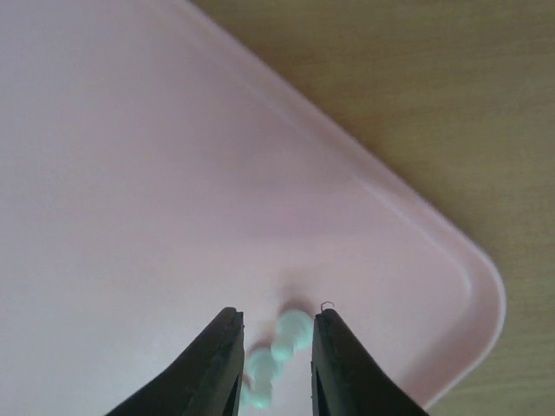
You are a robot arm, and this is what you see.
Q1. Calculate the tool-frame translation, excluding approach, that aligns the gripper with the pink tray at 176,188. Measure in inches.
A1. Aligning the claw with the pink tray at 176,188 in the gripper frame takes 1.6 in to the left and 0.8 in up.

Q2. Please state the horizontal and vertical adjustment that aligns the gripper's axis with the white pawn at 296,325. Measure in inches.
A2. Shift 0.2 in to the right and 1.4 in down.

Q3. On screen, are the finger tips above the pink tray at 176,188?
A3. No.

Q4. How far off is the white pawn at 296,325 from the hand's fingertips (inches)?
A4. About 2.0 in from the white pawn at 296,325.

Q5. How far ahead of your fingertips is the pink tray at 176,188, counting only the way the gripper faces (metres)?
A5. 0.050 m along the approach axis.

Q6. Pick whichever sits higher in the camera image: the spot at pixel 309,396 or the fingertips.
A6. The fingertips are higher in the camera image.

